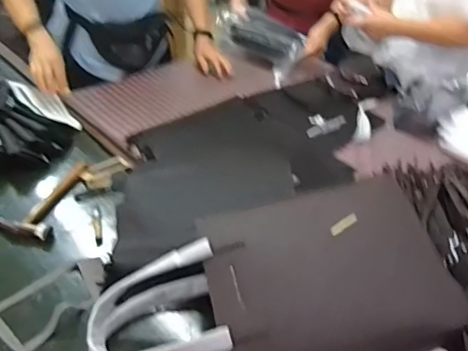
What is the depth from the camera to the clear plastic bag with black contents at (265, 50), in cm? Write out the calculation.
Edges: (217, 11), (296, 66)
True span across the line of sight ≈ 31.0 cm
Span in pixels = √((296 - 217)² + (66 - 11)²) = 96 px
Focal length ≈ 470 px
Distance from the camera = focal length · true span / span in pixels = 470 · 31.0 / 96 = 151.8 cm
